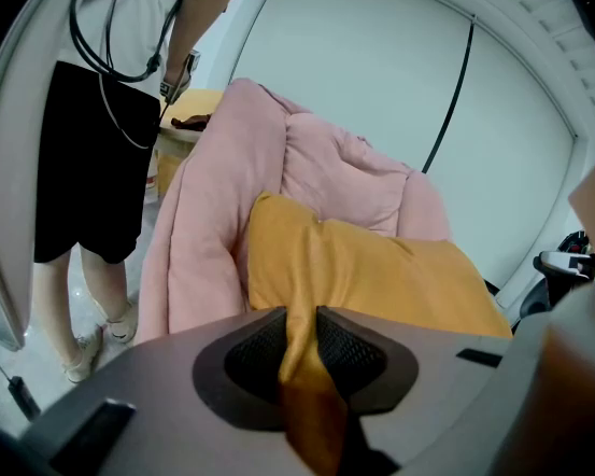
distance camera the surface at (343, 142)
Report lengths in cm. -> about 30 centimetres
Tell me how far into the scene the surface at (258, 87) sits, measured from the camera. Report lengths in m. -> about 0.23 metres
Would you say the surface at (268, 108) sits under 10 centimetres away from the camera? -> no
